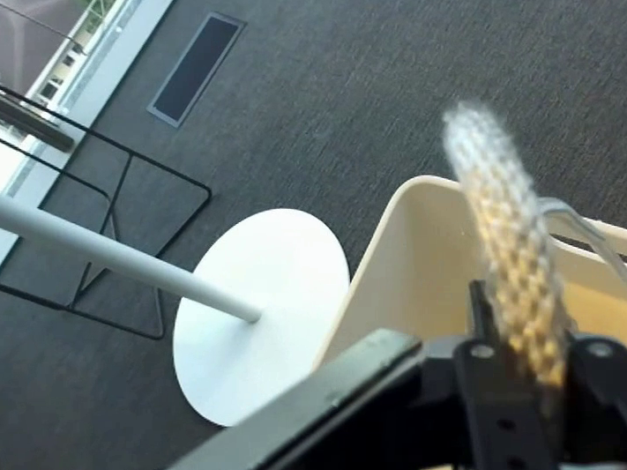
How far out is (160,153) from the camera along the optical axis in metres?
2.59

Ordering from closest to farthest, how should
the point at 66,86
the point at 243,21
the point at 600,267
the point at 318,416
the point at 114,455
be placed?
1. the point at 318,416
2. the point at 600,267
3. the point at 114,455
4. the point at 243,21
5. the point at 66,86

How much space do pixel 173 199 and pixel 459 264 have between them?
6.345ft

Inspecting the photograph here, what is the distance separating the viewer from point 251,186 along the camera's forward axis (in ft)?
7.12

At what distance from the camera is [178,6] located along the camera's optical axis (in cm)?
300.7

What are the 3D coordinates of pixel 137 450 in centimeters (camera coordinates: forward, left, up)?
(184.8, 48.3, -59.8)

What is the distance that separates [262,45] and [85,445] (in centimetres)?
150.1

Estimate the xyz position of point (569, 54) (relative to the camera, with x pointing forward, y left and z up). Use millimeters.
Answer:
(1604, -653, 464)

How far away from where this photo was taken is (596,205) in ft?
4.58

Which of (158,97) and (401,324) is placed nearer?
(401,324)

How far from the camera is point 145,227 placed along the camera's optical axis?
238.5 centimetres

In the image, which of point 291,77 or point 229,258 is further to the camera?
point 291,77

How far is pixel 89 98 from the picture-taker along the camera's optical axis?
3.15 meters

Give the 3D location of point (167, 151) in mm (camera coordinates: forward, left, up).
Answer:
(2561, 544, 316)

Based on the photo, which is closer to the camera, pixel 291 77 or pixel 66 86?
pixel 291 77

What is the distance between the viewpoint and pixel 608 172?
1.41 meters

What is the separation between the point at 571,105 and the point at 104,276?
1607 millimetres

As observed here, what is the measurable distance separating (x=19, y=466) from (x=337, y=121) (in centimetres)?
148.5

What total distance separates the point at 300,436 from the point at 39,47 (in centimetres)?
349.1

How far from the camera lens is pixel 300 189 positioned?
6.663 feet

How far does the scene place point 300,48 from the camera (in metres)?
2.33

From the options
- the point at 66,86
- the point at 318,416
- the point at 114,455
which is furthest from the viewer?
the point at 66,86

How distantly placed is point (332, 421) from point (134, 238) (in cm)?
232.2
